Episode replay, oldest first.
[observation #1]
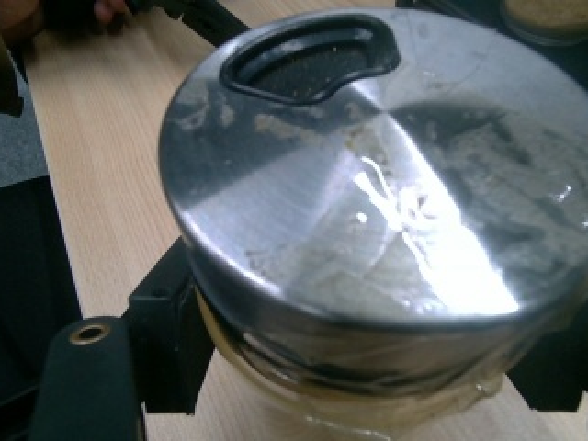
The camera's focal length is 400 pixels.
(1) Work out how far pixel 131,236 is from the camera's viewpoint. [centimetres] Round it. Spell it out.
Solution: Twenty-two centimetres.
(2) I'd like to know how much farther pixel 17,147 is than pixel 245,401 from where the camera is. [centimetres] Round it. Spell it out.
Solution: Ninety-one centimetres.
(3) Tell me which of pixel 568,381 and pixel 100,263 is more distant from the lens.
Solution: Pixel 100,263.
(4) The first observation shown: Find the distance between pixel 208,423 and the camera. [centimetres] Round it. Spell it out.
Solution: Fifteen centimetres.
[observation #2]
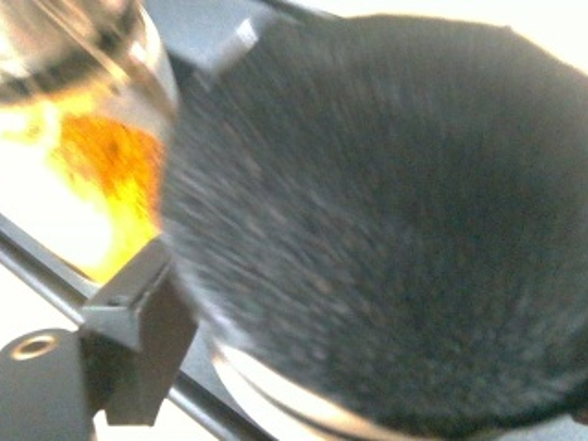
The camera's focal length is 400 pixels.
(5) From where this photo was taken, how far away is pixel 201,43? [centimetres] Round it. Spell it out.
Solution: Twenty-four centimetres.
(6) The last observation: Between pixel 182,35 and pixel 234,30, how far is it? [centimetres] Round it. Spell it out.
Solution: Three centimetres.
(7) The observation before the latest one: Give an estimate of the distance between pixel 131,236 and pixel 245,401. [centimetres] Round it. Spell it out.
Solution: Eleven centimetres.
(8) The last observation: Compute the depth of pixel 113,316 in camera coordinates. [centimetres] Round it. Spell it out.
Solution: Eight centimetres.
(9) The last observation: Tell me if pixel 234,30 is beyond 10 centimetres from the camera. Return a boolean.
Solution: True
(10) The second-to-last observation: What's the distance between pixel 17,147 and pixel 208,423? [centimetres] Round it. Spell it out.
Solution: One hundred eighteen centimetres.
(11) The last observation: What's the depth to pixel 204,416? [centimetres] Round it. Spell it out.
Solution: Thirteen centimetres.
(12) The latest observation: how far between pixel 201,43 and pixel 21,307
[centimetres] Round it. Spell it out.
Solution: Seventeen centimetres.
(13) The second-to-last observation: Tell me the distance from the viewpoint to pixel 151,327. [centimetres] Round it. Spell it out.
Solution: Seven centimetres.
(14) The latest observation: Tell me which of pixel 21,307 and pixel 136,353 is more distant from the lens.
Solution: Pixel 21,307.
